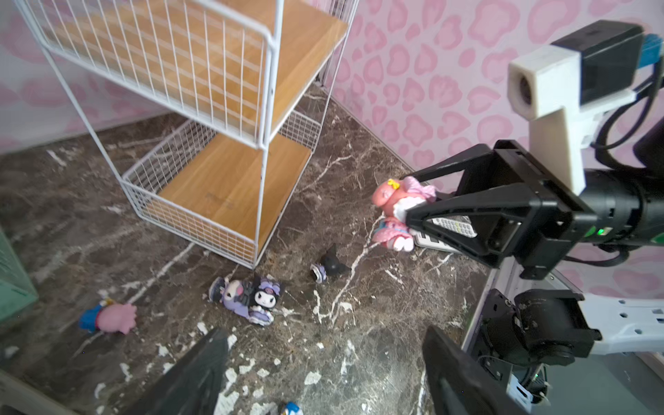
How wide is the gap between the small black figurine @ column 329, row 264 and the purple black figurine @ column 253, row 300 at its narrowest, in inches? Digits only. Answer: 2.4
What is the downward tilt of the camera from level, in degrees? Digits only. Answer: 50
